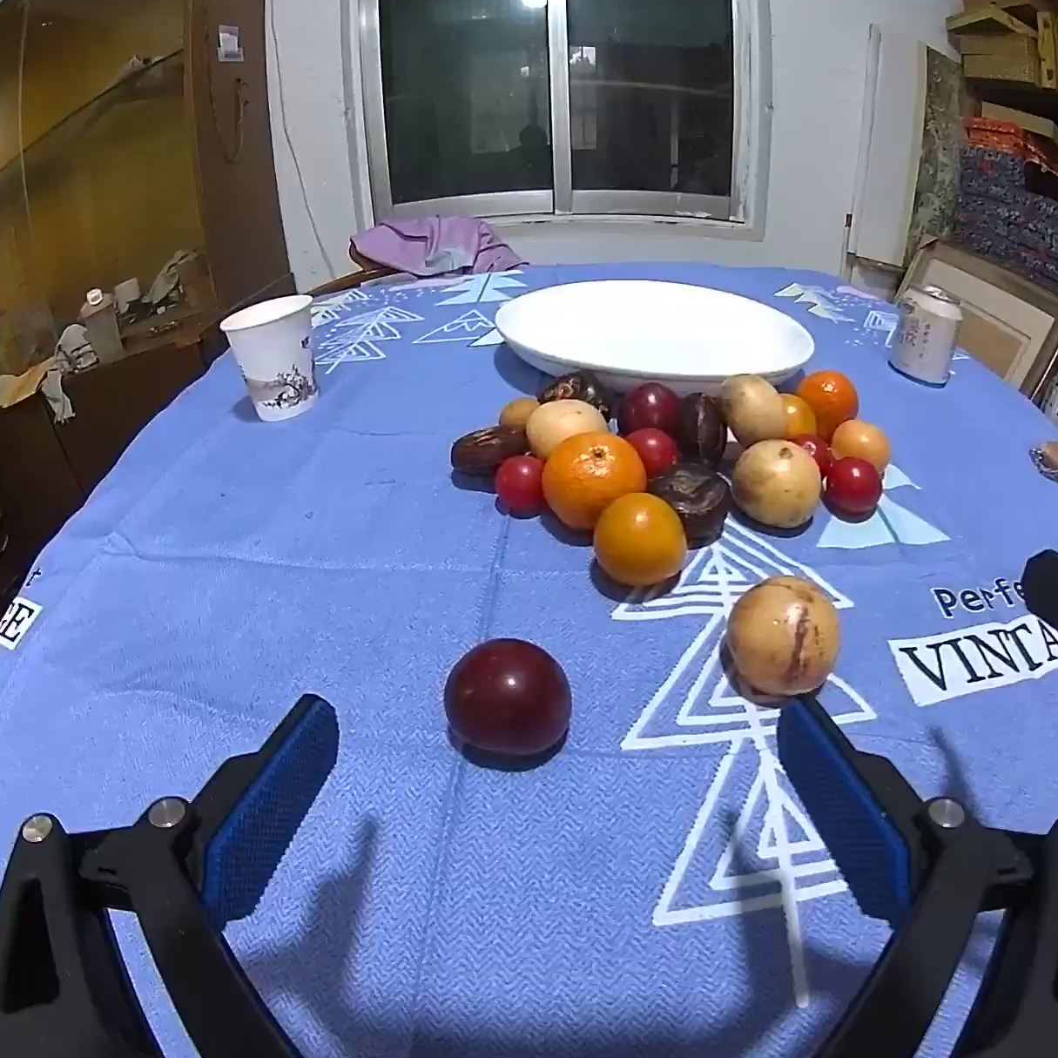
Suppose the tan fruit at (784,628) leans over sideways onto the paper cup at (271,337). Which side of the tan fruit at (784,628) should be propped, left or right, camera's view?

left

Were the wrist camera rolled upside down about its lens axis, would the paper cup at (271,337) show up to the right or left of the tan fruit at (784,628)?

right

